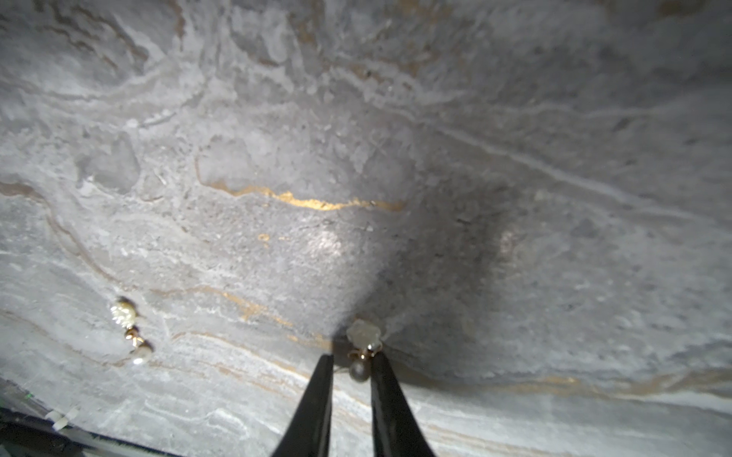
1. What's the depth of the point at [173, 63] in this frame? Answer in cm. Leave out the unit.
7.6
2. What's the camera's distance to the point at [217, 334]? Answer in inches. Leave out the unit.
4.4
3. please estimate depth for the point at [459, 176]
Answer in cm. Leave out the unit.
6.8
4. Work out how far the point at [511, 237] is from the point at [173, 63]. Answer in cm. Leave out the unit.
10.8
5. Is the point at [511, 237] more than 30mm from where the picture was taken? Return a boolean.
True
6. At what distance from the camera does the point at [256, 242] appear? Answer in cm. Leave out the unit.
9.0
